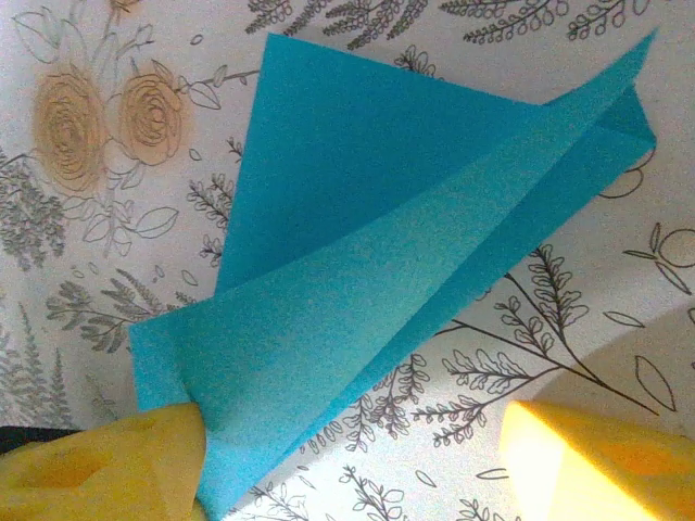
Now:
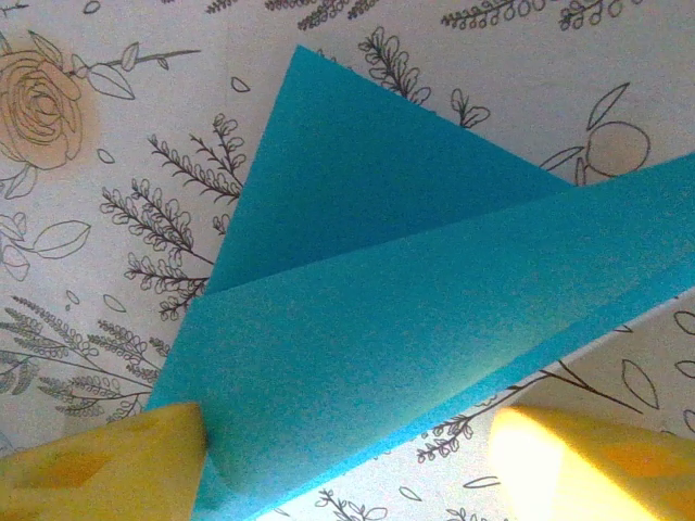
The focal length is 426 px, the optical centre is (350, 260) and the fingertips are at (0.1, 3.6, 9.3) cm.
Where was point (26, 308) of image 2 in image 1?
[125, 279]
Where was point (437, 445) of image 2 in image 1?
[452, 430]
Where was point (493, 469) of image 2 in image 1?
[502, 461]
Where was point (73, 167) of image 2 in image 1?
[171, 164]
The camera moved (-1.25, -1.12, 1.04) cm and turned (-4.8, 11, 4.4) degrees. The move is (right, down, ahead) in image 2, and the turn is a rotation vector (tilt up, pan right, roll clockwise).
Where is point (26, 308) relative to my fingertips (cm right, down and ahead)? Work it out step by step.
In image 1: (125, 279)
Lens distortion: small
Corrected for the turn = (125, 279) rotated by (4.8, -11, -4.4) degrees = (9, 266)
Disparity in y = 266 − 308 = -42 px
Pixels from centre = 266 − 260 = 6 px
Depth = (focal length × move down − pixels from centre × move ahead) / disparity = (426 × (-1.12) − 6 × 1.04) / (-42) = (-477.12 − 6.24) / (-42) = -483.36 / (-42) = 11.5 cm
Right of the camera ≈ -8.9 cm
Down from the camera ≈ 1.3 cm
Offset = (right, down, depth) − fingertips = (-8.9, 1.3, 11.5) − (0.1, 3.6, 9.3) = (-9.0, -2.3, 2.2) cm
Between the fingers? no
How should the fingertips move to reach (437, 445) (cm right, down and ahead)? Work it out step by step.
In image 1: (452, 430)
Lens distortion: small
Corrected for the turn = (452, 430) rotated by (4.8, -11, -4.4) degrees = (377, 381)
Disparity in y = 381 − 445 = -64 px
Pixels from centre = 381 − 260 = 121 px
Depth = (focal length × move down − pixels from centre × move ahead) / disparity = (426 × (-1.12) − 121 × 1.04) / (-64) = (-477.12 − 125.84) / (-64) = -602.96 / (-64) = 9.4 cm
Right of the camera = (x − centre x) × depth / focal length = (437 − 350) × 9.4 / 426 = 1.9 cm
Down from the camera = (y − centre y) × depth / focal length = (445 − 260) × 9.4 / 426 = 4.1 cm
Offset = (right, down, depth) − fingertips = (1.9, 4.1, 9.4) − (0.1, 3.6, 9.3) = (1.8, 0.5, 0.1) cm
Between the fingers? yes
